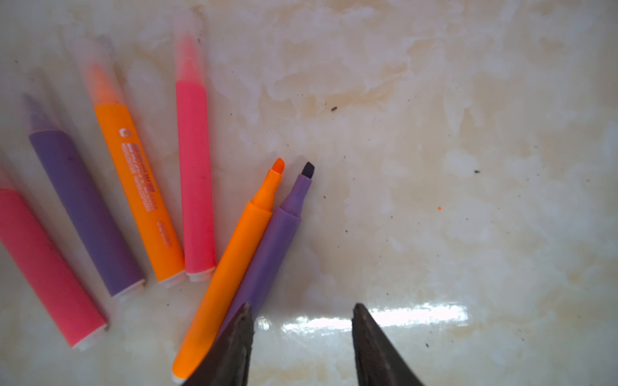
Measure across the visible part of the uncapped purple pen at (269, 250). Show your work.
Real span ~ 1.5 cm
Opposite edges: (258, 245), (284, 257)
Apparent span = sqrt((284 - 258)**2 + (257 - 245)**2) = 29 px
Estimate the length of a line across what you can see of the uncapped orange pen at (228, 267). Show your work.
Real span ~ 1.4 cm
Opposite edges: (218, 263), (244, 275)
Apparent span = sqrt((244 - 218)**2 + (275 - 263)**2) = 29 px
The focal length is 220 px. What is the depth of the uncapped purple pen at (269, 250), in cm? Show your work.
Distance = focal length * real span / apparent span = 220 * 1.5 / 29 = 11.4 cm
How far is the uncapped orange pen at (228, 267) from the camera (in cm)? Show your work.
Distance = focal length * real span / apparent span = 220 * 1.4 / 29 = 10.6 cm
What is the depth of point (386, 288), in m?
0.120
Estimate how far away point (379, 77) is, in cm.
11.9
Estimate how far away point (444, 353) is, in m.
0.119
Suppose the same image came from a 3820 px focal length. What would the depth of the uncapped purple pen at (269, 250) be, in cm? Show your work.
Distance = focal length * real span / apparent span = 3820 * 1.5 / 29 = 197.6 cm
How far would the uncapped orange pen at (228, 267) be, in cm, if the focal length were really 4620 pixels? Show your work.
Distance = focal length * real span / apparent span = 4620 * 1.4 / 29 = 223.0 cm
